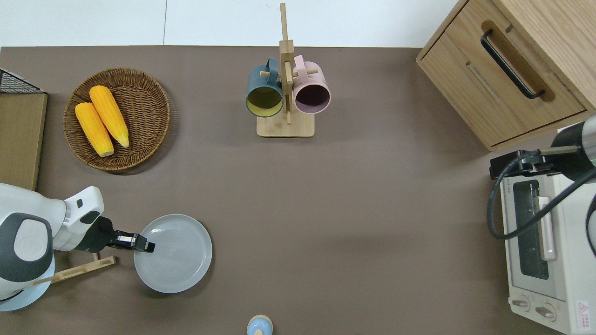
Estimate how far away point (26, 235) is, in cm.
49.5
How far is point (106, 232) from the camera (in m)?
0.65
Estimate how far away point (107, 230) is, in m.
0.65
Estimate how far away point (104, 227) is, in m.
0.65
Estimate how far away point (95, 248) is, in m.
0.64
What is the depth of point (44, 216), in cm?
55.4
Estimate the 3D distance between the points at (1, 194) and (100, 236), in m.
0.18
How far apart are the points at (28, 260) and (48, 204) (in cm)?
12.1
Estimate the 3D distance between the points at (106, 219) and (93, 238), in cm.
4.9
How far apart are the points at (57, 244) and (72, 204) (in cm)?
7.4
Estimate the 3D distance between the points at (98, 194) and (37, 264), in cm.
15.8
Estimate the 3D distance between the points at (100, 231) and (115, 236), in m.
0.03
